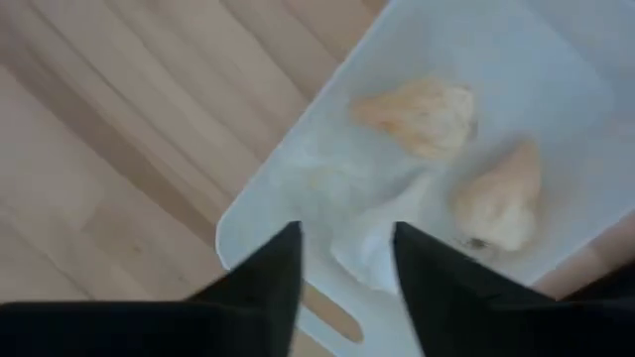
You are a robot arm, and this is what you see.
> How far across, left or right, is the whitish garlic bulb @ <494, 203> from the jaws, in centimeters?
7.8 right
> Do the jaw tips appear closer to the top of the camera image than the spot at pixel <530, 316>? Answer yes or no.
yes
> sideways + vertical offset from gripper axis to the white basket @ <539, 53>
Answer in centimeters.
10.7 right, then 6.0 up
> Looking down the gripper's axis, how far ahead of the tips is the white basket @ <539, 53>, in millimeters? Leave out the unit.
91
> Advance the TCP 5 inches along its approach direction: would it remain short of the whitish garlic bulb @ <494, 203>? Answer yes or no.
no
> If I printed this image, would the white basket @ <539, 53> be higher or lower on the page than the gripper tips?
higher
